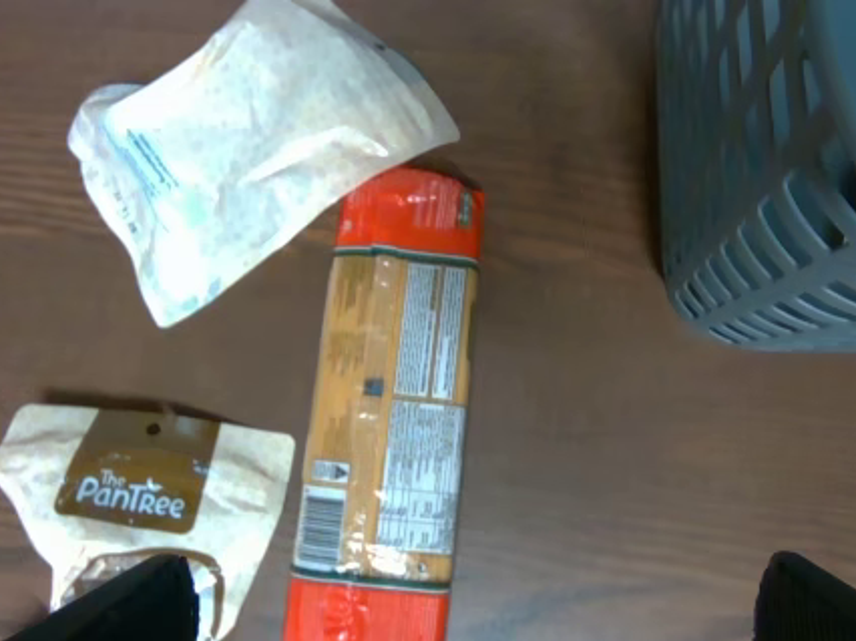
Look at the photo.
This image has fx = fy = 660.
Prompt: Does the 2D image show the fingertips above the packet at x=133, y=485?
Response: no

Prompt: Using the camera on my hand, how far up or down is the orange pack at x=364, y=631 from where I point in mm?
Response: 205 mm down

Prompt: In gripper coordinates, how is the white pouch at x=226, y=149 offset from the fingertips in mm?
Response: 132 mm to the left, 18 mm up, 316 mm forward

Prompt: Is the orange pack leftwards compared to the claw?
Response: yes

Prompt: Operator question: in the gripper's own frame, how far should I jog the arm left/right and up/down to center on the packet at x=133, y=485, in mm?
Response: 173 mm to the left, 140 mm down

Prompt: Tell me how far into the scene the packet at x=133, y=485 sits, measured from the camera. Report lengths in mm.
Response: 348 mm

